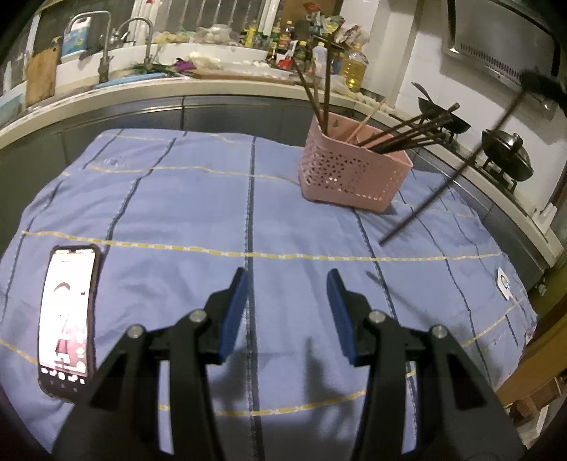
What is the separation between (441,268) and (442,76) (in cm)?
129.1

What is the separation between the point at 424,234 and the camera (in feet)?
1.138

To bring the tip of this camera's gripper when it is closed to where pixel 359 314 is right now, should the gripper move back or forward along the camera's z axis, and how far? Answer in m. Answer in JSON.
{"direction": "back", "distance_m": 0.049}

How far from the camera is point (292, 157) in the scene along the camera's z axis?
0.435 m

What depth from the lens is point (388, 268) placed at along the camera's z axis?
26.6 centimetres

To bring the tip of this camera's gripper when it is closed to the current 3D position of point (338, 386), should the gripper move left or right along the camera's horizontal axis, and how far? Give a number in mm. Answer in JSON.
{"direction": "right", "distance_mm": 46}

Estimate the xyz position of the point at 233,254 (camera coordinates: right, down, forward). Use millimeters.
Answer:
(-55, 31, 221)

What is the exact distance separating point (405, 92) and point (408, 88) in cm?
4.0

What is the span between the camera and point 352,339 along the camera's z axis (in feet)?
0.229

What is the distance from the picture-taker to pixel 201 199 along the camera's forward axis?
0.872ft

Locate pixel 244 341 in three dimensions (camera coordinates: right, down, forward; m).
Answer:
(-0.035, 0.096, 0.159)

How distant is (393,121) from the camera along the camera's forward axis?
2.493ft

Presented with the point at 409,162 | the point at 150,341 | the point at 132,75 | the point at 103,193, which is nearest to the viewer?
the point at 150,341

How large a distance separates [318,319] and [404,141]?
24.9cm

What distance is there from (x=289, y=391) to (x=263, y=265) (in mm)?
127

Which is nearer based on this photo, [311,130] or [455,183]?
[311,130]

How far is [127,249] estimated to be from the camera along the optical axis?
7.23 inches

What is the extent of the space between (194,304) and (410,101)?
59.78 inches

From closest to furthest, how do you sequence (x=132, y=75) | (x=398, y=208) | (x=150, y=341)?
(x=150, y=341) < (x=398, y=208) < (x=132, y=75)

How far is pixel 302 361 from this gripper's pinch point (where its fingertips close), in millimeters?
88

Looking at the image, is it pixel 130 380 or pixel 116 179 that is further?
pixel 116 179

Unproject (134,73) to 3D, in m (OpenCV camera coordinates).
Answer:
(-0.640, -0.636, 0.583)

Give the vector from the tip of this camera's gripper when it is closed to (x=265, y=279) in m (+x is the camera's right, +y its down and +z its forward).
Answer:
(-0.020, 0.019, 0.079)

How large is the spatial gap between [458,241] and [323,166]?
348mm

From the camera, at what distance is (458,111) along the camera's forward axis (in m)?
0.849

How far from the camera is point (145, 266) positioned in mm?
180

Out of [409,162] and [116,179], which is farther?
[409,162]
